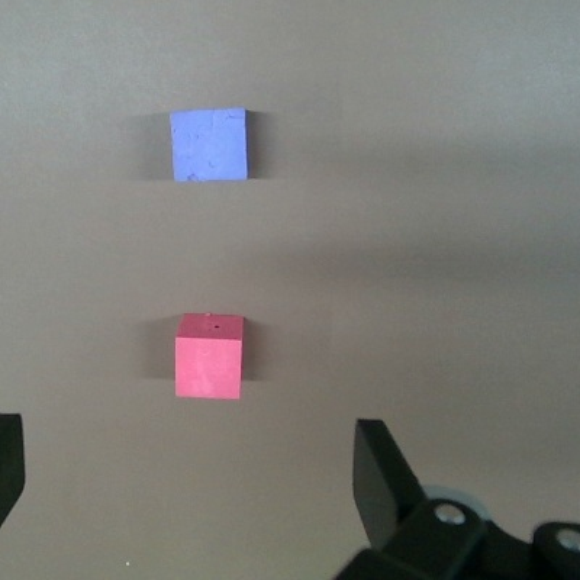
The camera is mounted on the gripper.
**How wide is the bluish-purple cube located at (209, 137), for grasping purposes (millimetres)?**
60 mm

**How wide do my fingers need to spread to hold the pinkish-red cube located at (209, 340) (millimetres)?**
59 mm

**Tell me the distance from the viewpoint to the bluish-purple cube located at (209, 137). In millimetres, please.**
465 mm

